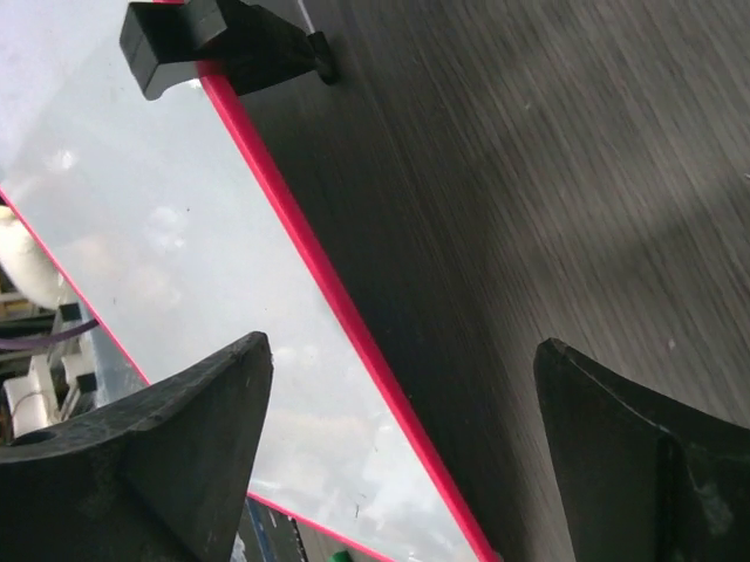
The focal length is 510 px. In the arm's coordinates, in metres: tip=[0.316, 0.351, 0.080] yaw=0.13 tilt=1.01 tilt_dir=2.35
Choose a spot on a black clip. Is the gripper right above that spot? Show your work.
Black clip: at (223, 32)
Spot straight below the gripper: (525, 316)
Error right in the image ≈ -0.011 m
Error up in the image ≈ 0.080 m
Image right, in the arm's axes = (cos(yaw), sin(yaw)) = (cos(0.13), sin(0.13)) = (0.992, 0.130)
Image up, in the arm's axes = (-sin(yaw), cos(yaw)) = (-0.130, 0.992)
Move = error right · image right + error up · image up = -0.011 · (0.992, 0.130) + 0.080 · (-0.130, 0.992) = (-0.021, 0.078) m
Target = tip + move = (0.316, 0.351) + (-0.021, 0.078) = (0.295, 0.429) m
Length of the move = √((-0.021)² + 0.078²) = 0.081 m
Lined up (within 0.02 m)? 0.081 ≥ 0.02, so no
